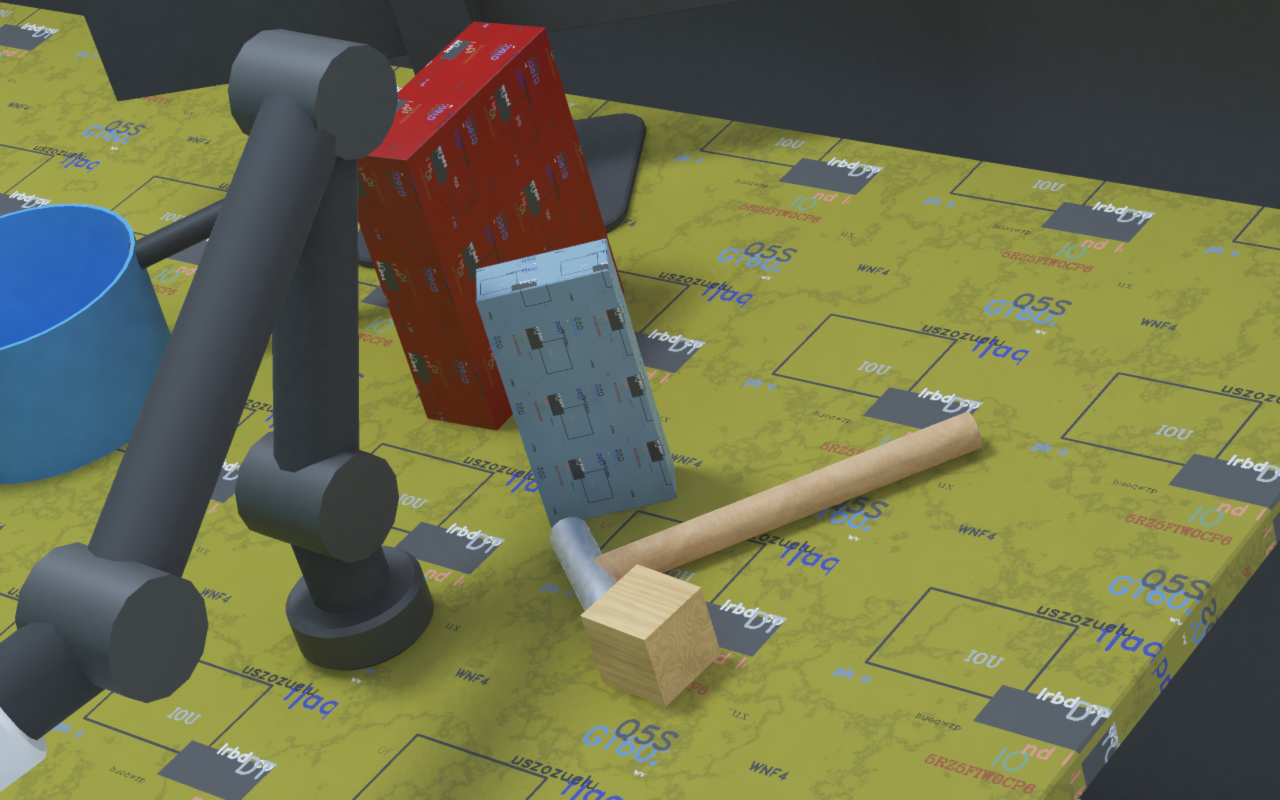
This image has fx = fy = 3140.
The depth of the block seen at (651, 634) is 1.9 m.
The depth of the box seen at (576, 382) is 2.0 m.
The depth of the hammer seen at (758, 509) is 2.0 m.
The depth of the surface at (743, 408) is 2.1 m.
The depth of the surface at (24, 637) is 1.7 m.
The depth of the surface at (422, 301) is 2.1 m.
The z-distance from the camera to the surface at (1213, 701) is 2.7 m.
